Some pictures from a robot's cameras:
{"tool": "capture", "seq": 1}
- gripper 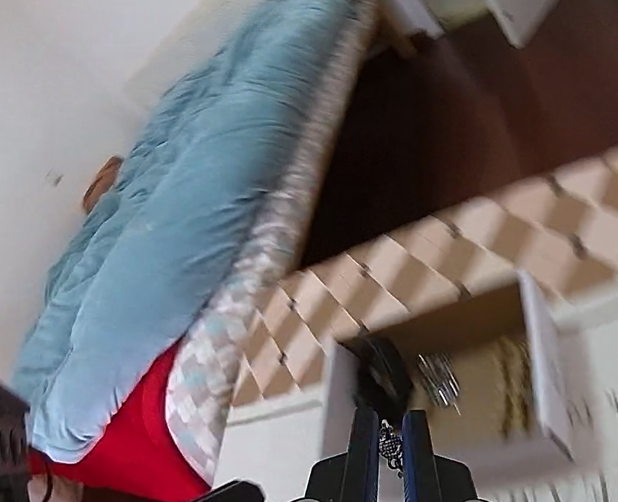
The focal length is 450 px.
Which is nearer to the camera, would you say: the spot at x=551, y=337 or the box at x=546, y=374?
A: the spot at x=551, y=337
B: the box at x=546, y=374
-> B
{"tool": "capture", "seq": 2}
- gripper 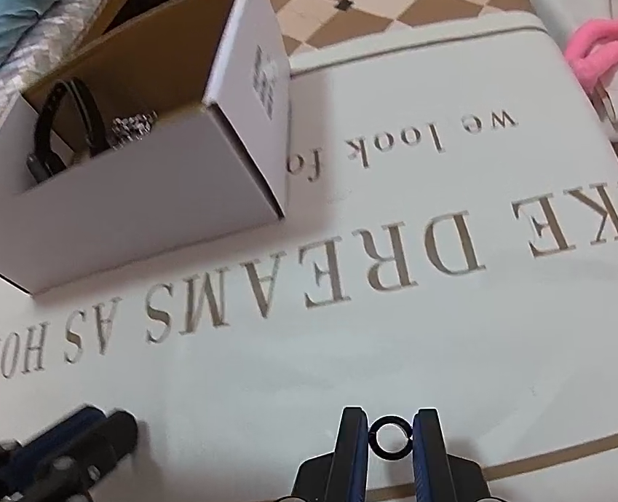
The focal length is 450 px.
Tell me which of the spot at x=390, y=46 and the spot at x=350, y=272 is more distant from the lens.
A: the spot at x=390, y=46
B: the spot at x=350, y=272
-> A
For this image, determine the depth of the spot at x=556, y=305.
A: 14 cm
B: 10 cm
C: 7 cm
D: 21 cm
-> A
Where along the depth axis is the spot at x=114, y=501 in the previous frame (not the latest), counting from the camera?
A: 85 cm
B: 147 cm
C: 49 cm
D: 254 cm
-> B
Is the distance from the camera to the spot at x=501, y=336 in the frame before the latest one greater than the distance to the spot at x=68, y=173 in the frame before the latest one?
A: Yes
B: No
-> B
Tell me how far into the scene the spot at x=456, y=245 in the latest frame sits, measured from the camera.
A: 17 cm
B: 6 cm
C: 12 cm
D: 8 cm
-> A
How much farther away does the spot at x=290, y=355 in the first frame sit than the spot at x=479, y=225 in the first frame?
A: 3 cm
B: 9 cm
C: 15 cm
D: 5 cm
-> B
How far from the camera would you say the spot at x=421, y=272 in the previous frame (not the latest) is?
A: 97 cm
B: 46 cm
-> B
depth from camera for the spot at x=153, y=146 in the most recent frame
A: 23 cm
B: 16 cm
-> B
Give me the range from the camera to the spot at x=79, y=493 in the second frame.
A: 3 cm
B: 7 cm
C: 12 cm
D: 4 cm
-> C
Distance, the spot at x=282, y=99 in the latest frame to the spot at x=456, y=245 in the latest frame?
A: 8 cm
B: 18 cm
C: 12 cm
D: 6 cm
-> C
